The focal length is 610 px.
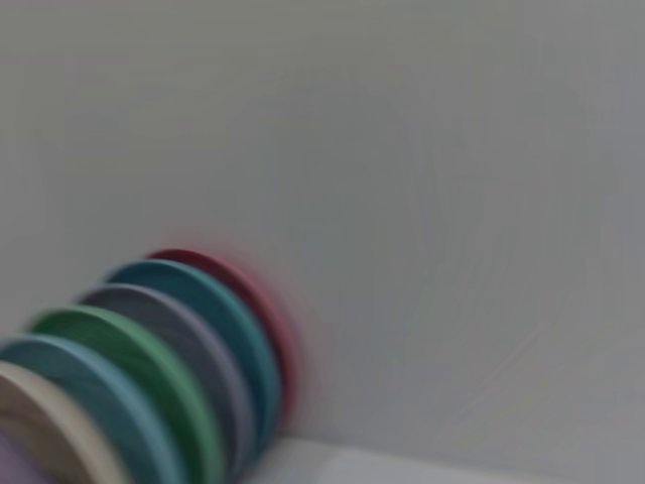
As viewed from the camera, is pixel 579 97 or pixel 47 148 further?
pixel 47 148

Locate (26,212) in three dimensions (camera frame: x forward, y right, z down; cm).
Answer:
(53.5, -26.3, -2.7)

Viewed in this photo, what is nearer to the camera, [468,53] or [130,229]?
[468,53]

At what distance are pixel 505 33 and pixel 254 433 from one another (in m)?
0.318

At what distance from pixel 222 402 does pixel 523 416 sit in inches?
8.31

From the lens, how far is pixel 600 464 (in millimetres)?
423

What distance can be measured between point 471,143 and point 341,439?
0.888 feet

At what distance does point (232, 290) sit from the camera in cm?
46.4

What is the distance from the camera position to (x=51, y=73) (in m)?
0.473

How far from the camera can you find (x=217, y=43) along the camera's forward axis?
16.33 inches

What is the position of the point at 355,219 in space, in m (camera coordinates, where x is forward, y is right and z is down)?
(0.426, 0.018, -0.017)

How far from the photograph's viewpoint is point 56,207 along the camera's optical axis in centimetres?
52.1

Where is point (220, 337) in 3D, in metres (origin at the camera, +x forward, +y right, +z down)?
(0.441, -0.079, 0.068)

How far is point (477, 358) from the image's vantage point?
16.98 inches

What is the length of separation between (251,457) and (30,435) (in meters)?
0.185

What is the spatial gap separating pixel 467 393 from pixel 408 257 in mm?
112

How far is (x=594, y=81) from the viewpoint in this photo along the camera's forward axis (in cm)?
34.2

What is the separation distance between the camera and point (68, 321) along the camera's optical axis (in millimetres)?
393

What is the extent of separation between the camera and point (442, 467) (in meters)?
0.480

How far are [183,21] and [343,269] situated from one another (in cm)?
20.1
